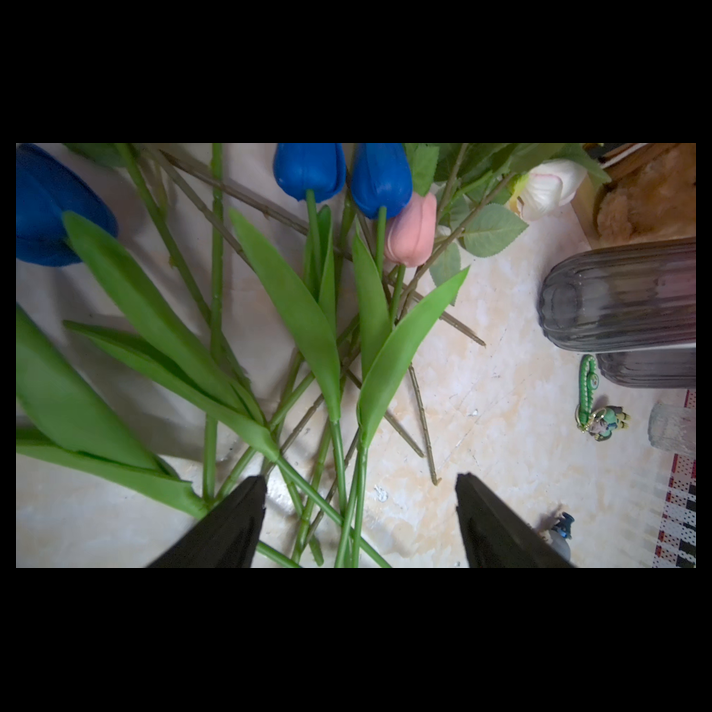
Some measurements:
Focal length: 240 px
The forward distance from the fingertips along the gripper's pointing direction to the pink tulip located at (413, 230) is 97 mm.
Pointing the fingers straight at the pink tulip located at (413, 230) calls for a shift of 32 mm to the right and 85 mm up.
